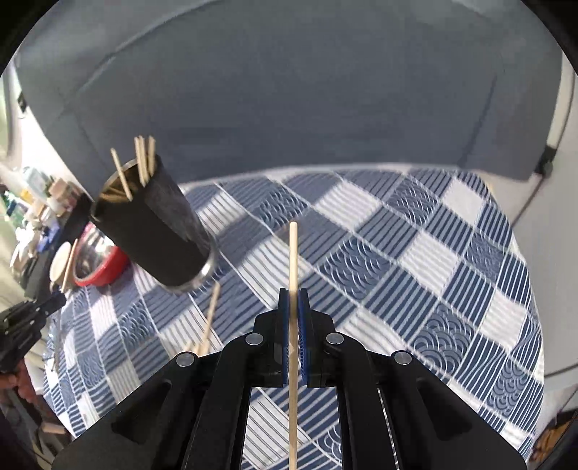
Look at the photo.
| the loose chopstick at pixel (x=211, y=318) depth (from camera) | 10 inches |
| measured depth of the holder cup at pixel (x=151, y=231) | 8 inches |
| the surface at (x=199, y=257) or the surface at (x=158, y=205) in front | the surface at (x=158, y=205) |
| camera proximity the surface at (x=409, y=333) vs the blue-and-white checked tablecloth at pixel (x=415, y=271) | the surface at (x=409, y=333) |
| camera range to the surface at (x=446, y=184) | 12 inches |
